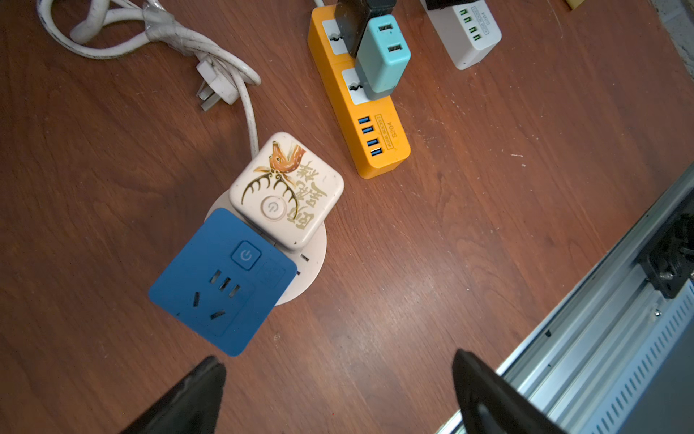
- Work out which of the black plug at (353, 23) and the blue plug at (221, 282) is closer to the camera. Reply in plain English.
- Checking the black plug at (353, 23) against the blue plug at (221, 282), the one with less depth is the blue plug.
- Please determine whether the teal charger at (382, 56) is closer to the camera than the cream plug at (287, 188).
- Nope
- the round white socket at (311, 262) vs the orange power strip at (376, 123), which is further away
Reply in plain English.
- When the round white socket at (311, 262) and the orange power strip at (376, 123) are compared by camera distance, the farther is the orange power strip.
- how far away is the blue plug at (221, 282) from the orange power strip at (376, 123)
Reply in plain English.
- The real-world distance between the orange power strip at (376, 123) and the blue plug at (221, 282) is approximately 187 mm.
